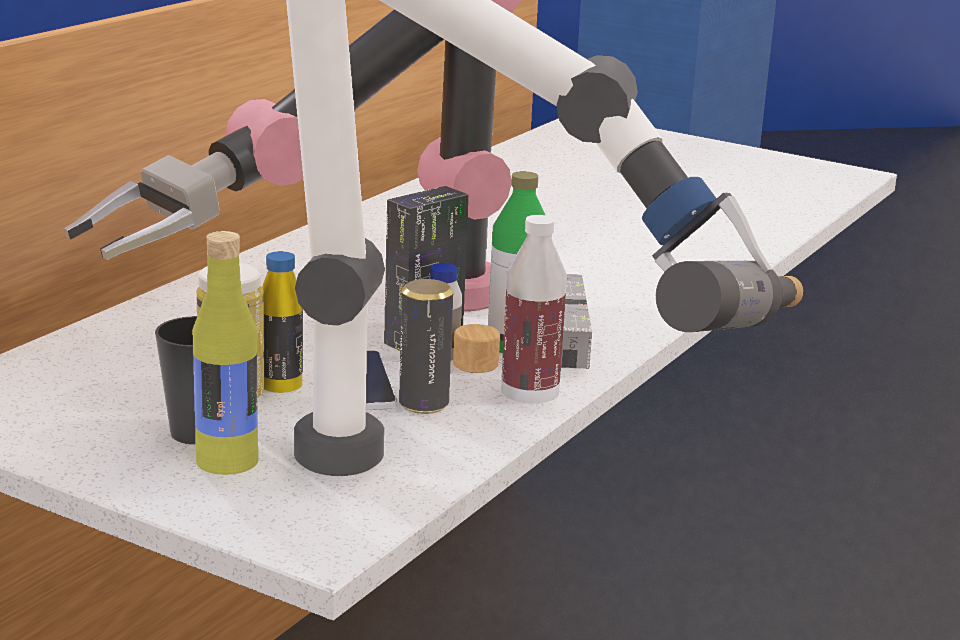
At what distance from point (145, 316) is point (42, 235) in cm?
16.1

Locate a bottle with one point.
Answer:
(225, 366)

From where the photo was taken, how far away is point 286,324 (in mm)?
1691

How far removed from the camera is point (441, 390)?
5.509 ft

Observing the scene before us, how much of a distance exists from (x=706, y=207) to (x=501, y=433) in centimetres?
34.7

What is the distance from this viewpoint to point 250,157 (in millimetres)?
1827

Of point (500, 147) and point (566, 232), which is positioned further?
point (500, 147)

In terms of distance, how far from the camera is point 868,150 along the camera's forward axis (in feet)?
17.815

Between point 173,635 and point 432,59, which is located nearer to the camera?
point 173,635

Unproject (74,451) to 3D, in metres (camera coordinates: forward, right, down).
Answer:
(1.574, -0.396, 0.129)

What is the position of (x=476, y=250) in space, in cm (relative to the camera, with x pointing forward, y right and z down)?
(195.4, -0.4, -8.4)

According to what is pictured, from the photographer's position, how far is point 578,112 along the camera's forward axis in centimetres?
148.3

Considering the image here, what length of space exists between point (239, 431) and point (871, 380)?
7.812 feet

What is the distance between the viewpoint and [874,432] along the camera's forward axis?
3382mm

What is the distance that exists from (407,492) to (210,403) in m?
0.204

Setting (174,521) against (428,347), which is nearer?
(174,521)

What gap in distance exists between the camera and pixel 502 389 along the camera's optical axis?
68.51 inches

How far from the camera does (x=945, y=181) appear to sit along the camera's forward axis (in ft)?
16.819
